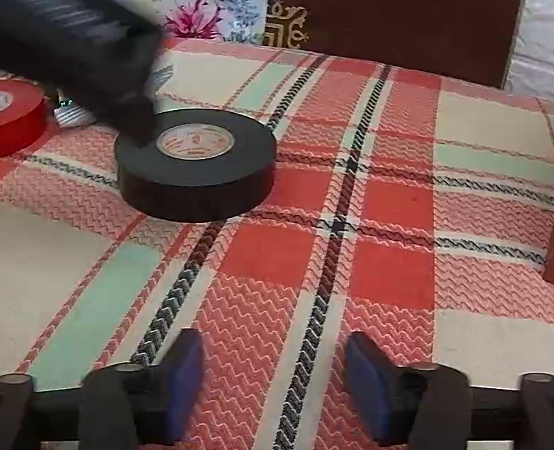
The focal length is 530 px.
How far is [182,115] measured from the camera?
264mm

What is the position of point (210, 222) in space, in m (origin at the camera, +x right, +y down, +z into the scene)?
(-0.028, -0.001, 0.219)

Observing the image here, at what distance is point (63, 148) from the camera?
26.1 cm

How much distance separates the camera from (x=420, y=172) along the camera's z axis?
262mm

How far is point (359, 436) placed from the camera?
14.1 centimetres

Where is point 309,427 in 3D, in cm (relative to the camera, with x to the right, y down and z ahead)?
(0.9, 5.8, 14.3)

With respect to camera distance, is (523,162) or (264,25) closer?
(523,162)

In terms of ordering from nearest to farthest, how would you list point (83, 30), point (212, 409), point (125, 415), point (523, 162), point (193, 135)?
point (125, 415)
point (83, 30)
point (212, 409)
point (193, 135)
point (523, 162)

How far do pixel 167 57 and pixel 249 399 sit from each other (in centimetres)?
29.1

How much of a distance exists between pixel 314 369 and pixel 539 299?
0.328 feet

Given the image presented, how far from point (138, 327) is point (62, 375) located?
0.102 ft

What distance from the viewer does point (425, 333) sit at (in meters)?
0.17

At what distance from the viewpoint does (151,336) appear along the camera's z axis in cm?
16.5

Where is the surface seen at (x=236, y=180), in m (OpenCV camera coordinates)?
(-0.017, -0.018, 0.217)

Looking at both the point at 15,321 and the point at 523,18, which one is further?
the point at 523,18

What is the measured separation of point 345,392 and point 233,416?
35 mm

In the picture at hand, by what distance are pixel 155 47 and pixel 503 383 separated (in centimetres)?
14.6

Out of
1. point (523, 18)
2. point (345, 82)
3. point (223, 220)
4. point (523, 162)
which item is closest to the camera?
point (223, 220)

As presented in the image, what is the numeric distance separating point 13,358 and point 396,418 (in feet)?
0.40

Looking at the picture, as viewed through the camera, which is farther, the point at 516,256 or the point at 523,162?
the point at 523,162

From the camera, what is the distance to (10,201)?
21.8cm

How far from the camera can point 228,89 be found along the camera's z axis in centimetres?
33.2

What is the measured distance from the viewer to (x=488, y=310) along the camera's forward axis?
187 mm
